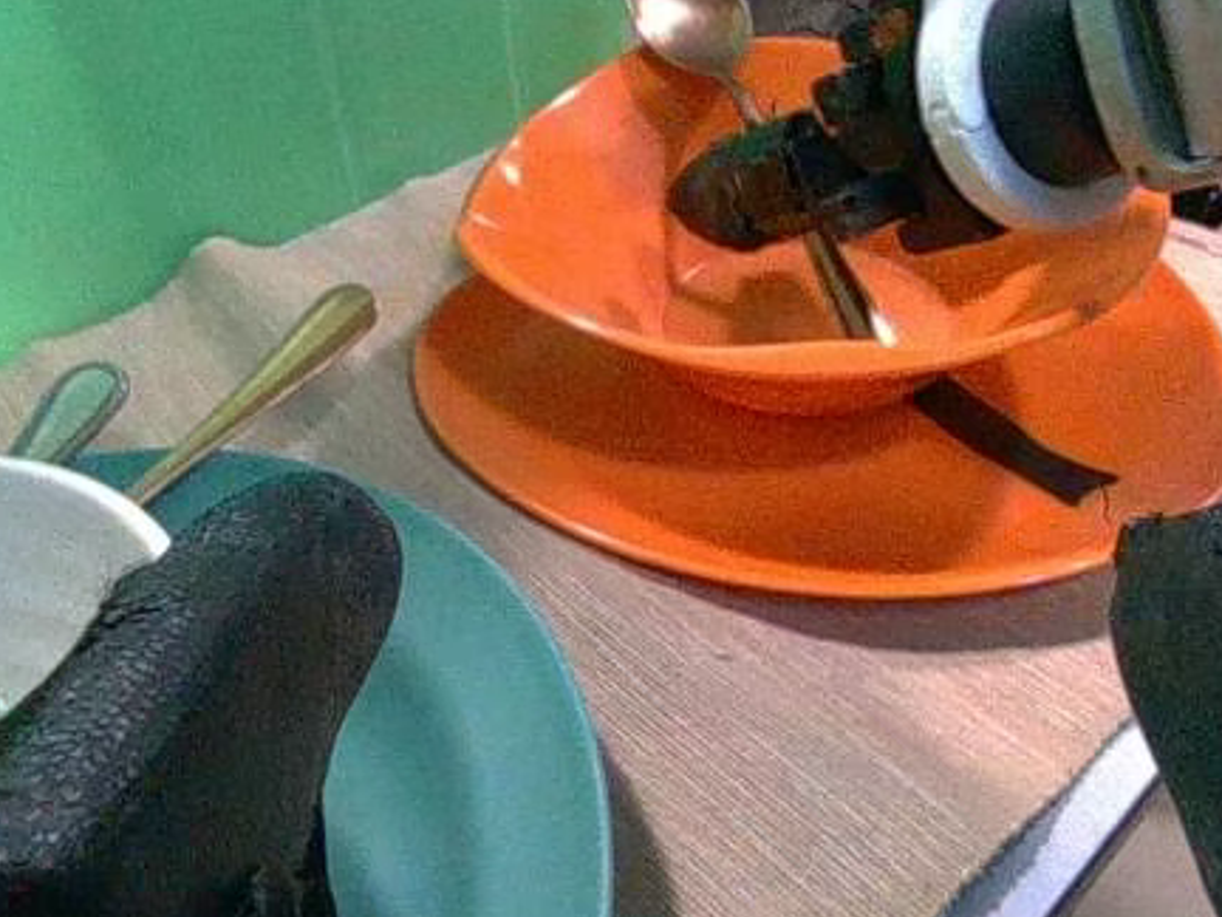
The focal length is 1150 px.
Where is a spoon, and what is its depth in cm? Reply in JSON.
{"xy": [343, 312], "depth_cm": 27.8}
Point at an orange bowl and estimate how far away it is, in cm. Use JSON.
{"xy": [569, 225], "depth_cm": 32.2}
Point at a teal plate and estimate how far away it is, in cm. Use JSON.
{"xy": [468, 819], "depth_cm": 20.3}
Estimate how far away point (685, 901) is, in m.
0.208
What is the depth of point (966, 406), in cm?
30.0
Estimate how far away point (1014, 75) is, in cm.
21.5
